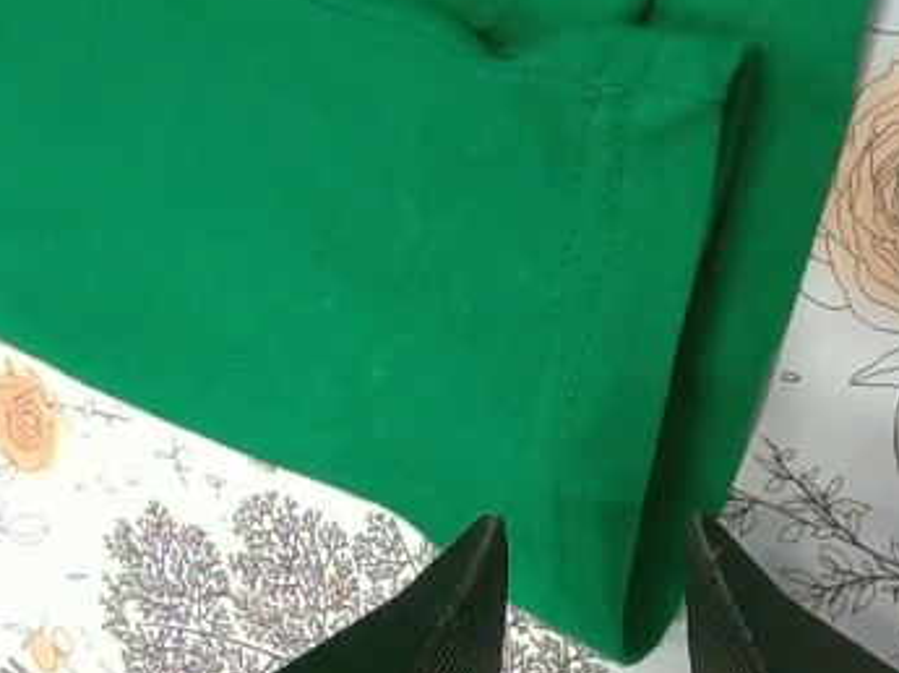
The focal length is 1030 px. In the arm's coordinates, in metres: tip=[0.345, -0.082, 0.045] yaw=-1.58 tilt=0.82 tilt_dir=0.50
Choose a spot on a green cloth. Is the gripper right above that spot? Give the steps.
Green cloth: pixel (379, 121)
Where the gripper would land: (653, 506)
Offset right in the picture ≈ -0.057 m
Offset up in the picture ≈ 0.063 m
Picture right, in the arm's axes = (cos(yaw), sin(yaw)) = (cos(-1.58), sin(-1.58)) = (-0.009, -1.000)
Picture up, in the arm's axes = (-sin(yaw), cos(yaw)) = (1.000, -0.009)
Move = offset right × picture right + offset up × picture up = -0.057 × (-0.009, -1.000) + 0.063 × (1.000, -0.009) = (0.064, 0.056) m
New position = tip + move = (0.345, -0.082) + (0.064, 0.056) = (0.409, -0.026) m
Distance to move = √(0.064² + 0.056²) = 0.085 m
Lined up (within 0.02 m)? 0.085 ≥ 0.02, so no
